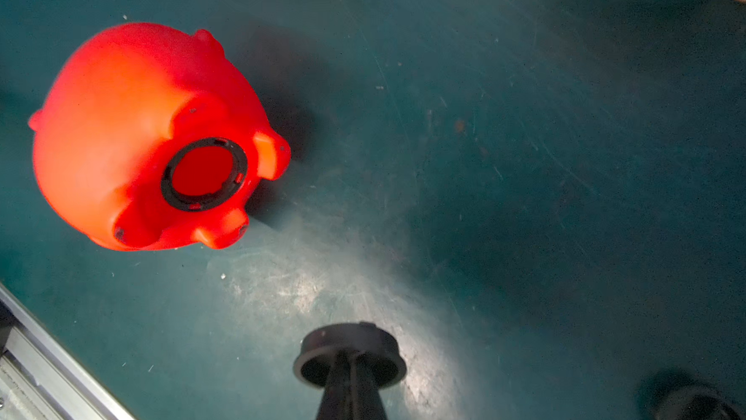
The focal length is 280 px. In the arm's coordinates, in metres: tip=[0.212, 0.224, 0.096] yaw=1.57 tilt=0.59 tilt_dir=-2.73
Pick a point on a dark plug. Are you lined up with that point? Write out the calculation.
Dark plug: at (348, 338)
Where the gripper would land: (379, 307)
Gap right in the image ≈ 0.002 m
Gap up in the image ≈ 0.012 m, ignoring height (the point only appears below the landing spot because of the viewpoint)
Image right, in the arm's axes = (cos(yaw), sin(yaw)) = (cos(1.57), sin(1.57)) = (0.001, 1.000)
Image up, in the arm's axes = (-sin(yaw), cos(yaw)) = (-1.000, 0.001)
Move = gap right × image right + gap up × image up = 0.002 × (0.001, 1.000) + 0.012 × (-1.000, 0.001) = (-0.012, 0.002) m
Goal = tip + move = (0.212, 0.224) + (-0.012, 0.002) = (0.200, 0.226) m
Distance to move = √((-0.012)² + 0.002²) = 0.012 m
Lined up (within 0.02 m)? 0.012 < 0.02, so yes
